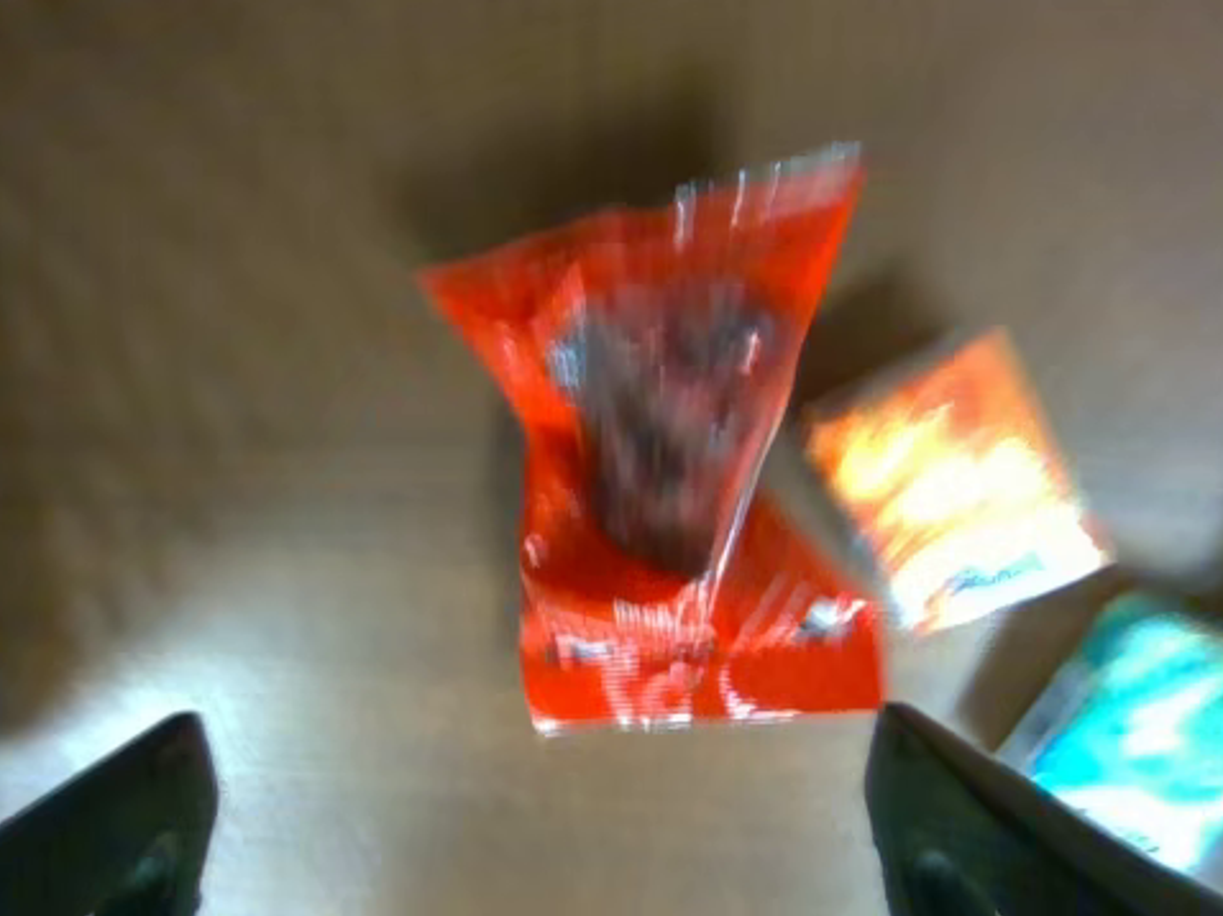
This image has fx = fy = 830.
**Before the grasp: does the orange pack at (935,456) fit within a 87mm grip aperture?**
yes

